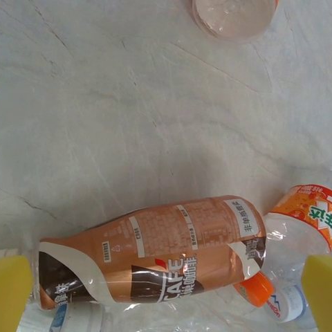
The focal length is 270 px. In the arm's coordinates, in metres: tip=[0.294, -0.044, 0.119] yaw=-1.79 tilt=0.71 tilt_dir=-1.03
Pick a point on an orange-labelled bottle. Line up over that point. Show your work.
Orange-labelled bottle: pixel (311, 217)
Spot straight below the gripper: (100, 232)
Offset right in the image ≈ 0.168 m
Offset up in the image ≈ -0.006 m (measured parallel to the ground, though from here the point appears above the landing spot)
Image right, in the arm's axes = (cos(yaw), sin(yaw)) = (cos(-1.79), sin(-1.79)) = (-0.217, -0.976)
Image up, in the arm's axes = (-sin(yaw), cos(yaw)) = (0.976, -0.217)
Move = offset right * image right + offset up * image up = 0.168 * (-0.217, -0.976) + (-0.006) * (0.976, -0.217) = (-0.042, -0.163) m
New position = tip + move = (0.294, -0.044) + (-0.042, -0.163) = (0.252, -0.207) m
Length of the move = sqrt((-0.042)^2 + (-0.163)^2) = 0.168 m
Lined up before moving (within 0.02 m)? 0.168 >= 0.02, so no
